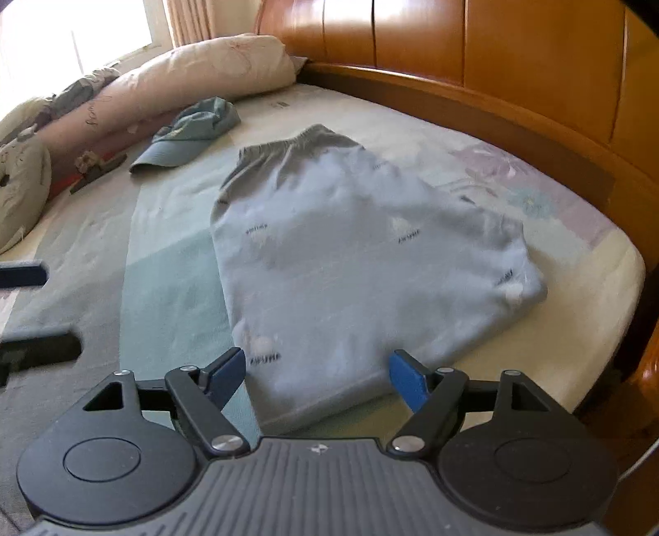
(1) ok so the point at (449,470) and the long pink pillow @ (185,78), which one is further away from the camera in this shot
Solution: the long pink pillow @ (185,78)
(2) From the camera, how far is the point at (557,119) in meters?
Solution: 0.248 m
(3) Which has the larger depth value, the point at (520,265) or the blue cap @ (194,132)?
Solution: the blue cap @ (194,132)
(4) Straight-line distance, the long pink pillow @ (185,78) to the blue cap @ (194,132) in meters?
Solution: 0.313 m
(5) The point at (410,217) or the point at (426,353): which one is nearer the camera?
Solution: the point at (426,353)
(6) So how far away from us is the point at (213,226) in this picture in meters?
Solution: 0.271 m
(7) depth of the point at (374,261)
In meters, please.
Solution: 0.204 m
